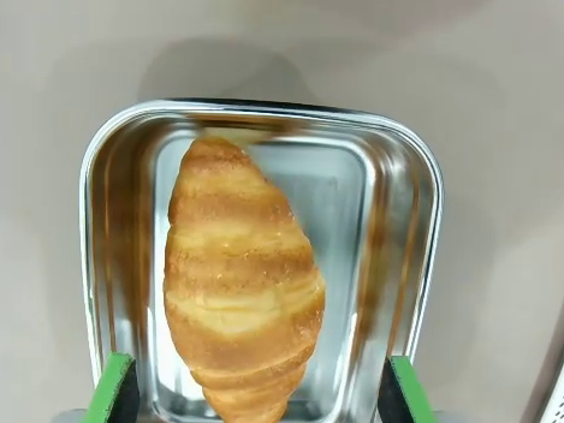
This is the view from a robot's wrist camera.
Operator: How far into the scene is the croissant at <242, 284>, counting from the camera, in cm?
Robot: Around 15.8 cm.
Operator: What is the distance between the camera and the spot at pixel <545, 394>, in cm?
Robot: I'd say 24.2 cm.
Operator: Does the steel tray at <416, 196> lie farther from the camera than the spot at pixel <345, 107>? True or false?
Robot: False
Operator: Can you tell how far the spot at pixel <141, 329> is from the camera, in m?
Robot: About 0.201 m.
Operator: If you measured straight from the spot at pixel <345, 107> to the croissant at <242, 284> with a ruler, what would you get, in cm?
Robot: Approximately 9.1 cm.
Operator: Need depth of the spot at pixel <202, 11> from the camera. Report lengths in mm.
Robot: It's 174 mm away.
